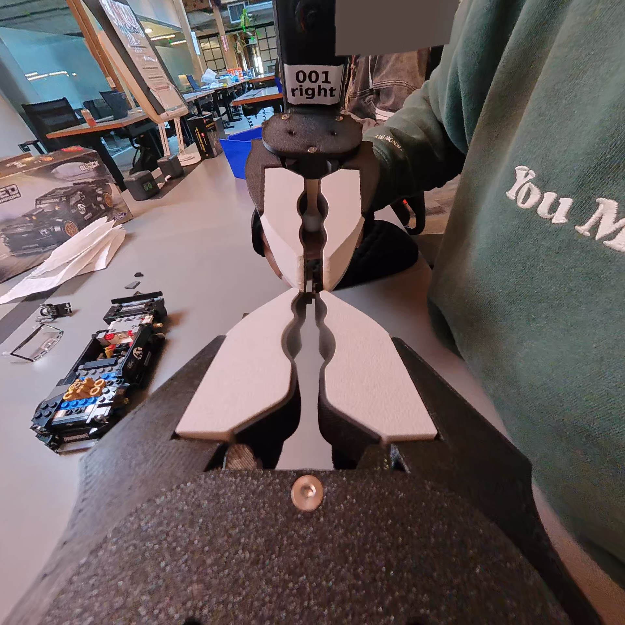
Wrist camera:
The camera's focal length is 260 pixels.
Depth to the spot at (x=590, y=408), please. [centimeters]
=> The camera is 12.3 cm from the spot at (x=590, y=408).
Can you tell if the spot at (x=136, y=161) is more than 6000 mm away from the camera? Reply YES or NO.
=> NO.
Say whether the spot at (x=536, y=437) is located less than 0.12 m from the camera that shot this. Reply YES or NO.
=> NO.
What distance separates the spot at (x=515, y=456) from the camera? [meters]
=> It's roughly 0.060 m from the lens.
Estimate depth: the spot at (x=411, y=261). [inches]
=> About 13.2 in.
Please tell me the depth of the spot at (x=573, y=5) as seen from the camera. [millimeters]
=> It's roughly 126 mm from the lens.
